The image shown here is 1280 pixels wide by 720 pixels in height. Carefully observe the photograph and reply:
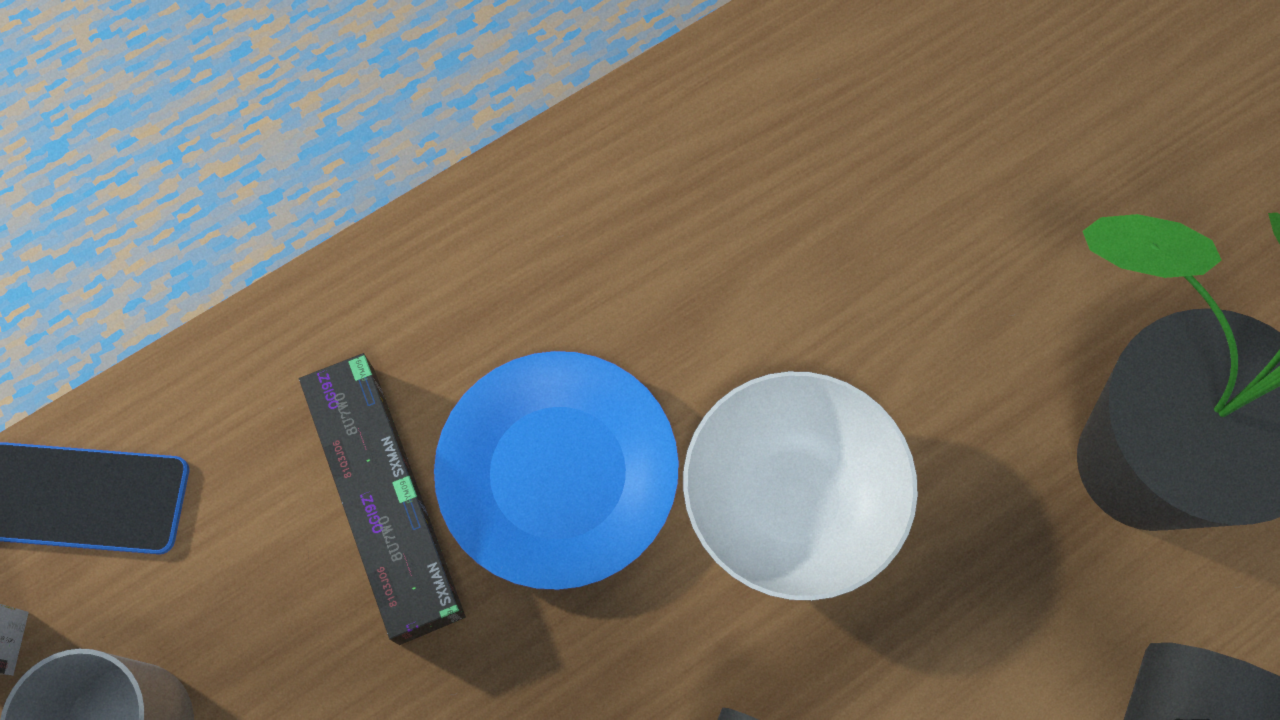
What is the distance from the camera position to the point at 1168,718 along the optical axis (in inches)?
20.32

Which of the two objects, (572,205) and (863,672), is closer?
(863,672)

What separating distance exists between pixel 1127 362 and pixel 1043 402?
13.1 centimetres

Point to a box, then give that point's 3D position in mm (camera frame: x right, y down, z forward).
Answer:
[381,500], at (-181, 99, 876)

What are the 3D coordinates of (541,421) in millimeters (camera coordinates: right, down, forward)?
(-73, 46, 930)

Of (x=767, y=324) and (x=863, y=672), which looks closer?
(x=863, y=672)

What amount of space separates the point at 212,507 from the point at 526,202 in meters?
0.332

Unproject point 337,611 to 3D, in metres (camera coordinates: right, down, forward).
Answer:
(-0.215, 0.179, 0.890)

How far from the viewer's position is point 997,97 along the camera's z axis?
1.021 meters

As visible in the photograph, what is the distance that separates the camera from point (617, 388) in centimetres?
92.6

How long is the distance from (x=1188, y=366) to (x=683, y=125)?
427mm

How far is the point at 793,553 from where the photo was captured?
0.896 m

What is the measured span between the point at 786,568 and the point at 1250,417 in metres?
0.319

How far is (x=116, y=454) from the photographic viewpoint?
91.9 cm

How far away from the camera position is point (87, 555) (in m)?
0.904

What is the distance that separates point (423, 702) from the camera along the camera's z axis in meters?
0.869

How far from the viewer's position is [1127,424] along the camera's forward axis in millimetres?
797

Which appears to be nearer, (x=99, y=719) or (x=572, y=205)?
(x=99, y=719)
